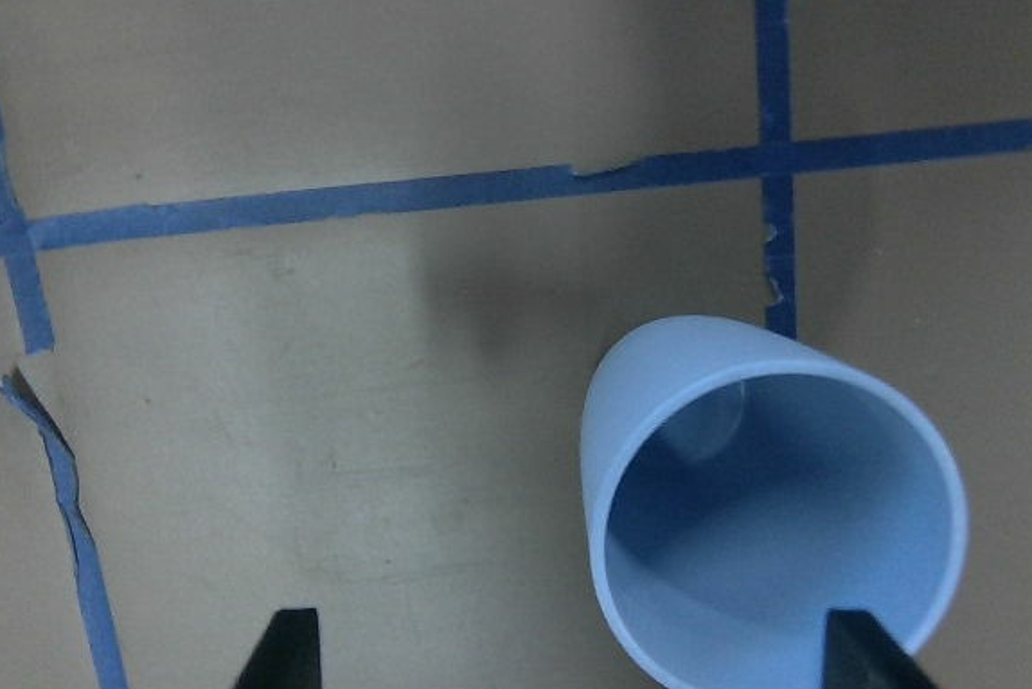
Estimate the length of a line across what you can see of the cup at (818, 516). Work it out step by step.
True size ~ 8.3 cm
Edge pixels: (587, 516), (966, 516)
Size in pixels = 966 - 587 = 379 px
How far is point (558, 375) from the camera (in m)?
0.272
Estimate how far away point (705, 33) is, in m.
0.250
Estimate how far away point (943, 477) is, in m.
0.179
